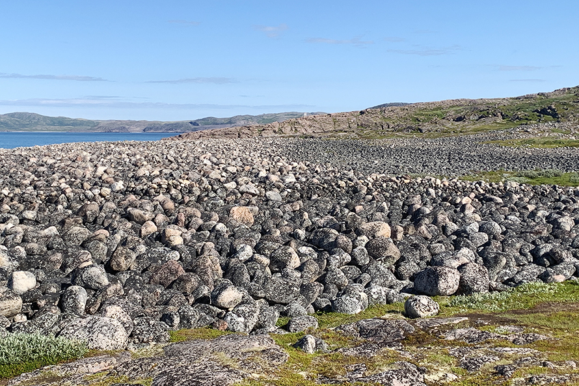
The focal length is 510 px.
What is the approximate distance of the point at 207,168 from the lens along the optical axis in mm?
30254

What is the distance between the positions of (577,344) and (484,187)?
2066 centimetres

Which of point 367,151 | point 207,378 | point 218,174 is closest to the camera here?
point 207,378

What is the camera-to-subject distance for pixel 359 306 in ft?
38.2

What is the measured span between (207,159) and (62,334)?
27478mm

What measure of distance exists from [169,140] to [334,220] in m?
59.1

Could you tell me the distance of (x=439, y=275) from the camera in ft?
41.7

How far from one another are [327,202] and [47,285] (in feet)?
43.7

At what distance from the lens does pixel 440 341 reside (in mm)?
8870

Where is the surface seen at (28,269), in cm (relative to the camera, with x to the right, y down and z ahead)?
(-703, 207, 1367)

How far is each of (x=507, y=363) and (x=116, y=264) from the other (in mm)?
10082

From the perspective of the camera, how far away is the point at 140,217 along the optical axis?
60.3ft

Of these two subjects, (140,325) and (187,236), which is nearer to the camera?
(140,325)

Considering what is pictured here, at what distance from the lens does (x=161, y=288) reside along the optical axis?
40.5 ft

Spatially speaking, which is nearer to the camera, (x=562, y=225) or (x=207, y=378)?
(x=207, y=378)

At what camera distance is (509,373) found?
7.10m

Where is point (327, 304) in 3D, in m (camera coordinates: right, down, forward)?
(0.89, 2.59, 11.89)

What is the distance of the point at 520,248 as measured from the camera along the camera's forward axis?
16.2m

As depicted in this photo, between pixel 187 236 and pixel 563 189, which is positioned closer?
pixel 187 236

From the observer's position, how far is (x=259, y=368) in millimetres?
7601

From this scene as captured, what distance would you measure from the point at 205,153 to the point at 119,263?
96.4 ft

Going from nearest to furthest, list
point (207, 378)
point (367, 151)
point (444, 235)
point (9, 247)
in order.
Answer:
point (207, 378) → point (9, 247) → point (444, 235) → point (367, 151)

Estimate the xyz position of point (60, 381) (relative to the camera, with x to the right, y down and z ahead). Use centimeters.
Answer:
(-328, 271, 729)
